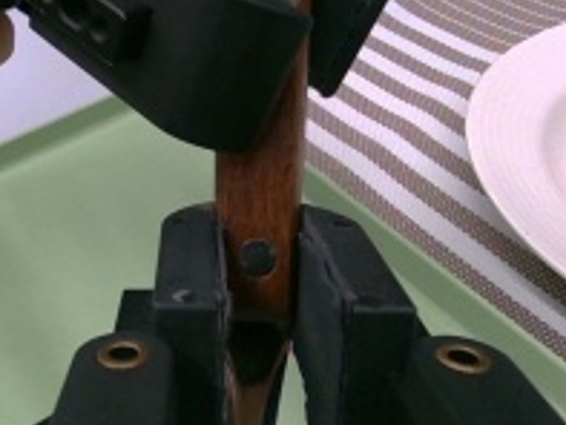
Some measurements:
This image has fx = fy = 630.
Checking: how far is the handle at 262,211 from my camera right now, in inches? The depth is 3.3 in.
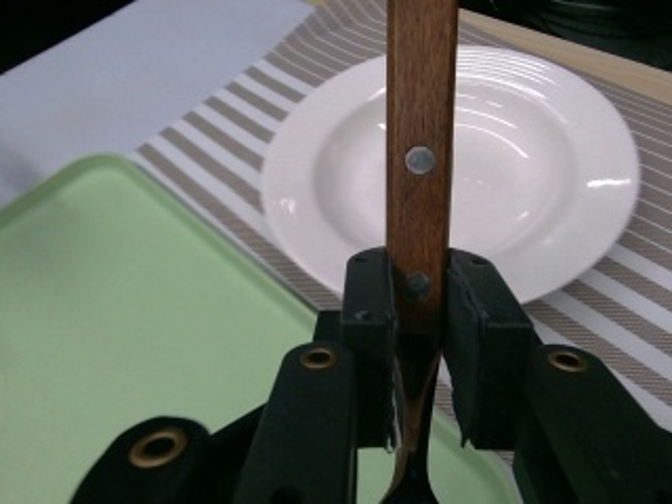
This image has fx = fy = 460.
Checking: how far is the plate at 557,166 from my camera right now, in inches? The depth is 10.1 in.
